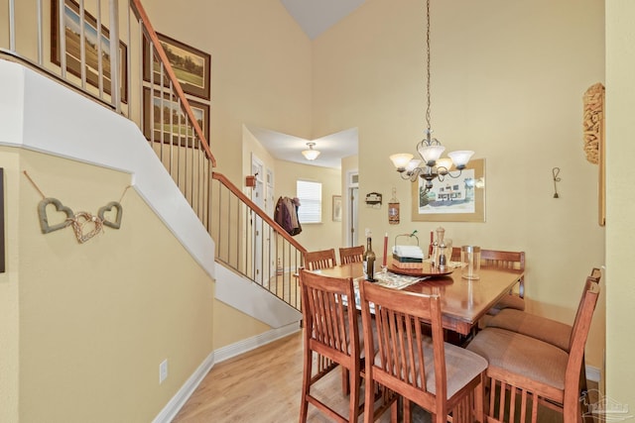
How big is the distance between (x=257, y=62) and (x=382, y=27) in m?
1.82

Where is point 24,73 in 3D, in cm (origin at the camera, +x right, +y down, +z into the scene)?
(-95, -45, 89)

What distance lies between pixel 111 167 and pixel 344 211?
457cm

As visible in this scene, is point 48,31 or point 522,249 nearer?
point 48,31

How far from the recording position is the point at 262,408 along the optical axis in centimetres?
189

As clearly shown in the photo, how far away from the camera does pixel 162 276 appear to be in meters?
1.72

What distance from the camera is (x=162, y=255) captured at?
5.64 feet

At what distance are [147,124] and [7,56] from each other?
240 cm

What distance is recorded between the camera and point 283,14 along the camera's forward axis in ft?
14.2

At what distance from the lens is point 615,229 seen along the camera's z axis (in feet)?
2.38

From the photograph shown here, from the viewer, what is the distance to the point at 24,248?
928mm

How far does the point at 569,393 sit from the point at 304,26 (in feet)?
17.5

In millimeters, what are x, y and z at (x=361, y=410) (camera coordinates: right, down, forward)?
(263, 1190, 1627)

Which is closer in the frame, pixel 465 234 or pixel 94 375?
pixel 94 375

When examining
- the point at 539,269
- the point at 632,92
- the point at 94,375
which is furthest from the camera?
the point at 539,269

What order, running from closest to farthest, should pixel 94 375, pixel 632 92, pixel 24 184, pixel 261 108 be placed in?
1. pixel 632 92
2. pixel 24 184
3. pixel 94 375
4. pixel 261 108

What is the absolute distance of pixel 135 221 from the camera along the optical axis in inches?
58.3

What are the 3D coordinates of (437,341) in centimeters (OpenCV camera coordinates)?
(50, 54, 114)

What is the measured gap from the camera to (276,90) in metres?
4.16

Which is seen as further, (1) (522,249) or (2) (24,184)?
(1) (522,249)

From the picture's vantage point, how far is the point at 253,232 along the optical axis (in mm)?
4254

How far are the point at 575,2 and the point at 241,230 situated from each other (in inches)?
165

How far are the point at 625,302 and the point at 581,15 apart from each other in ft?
9.48
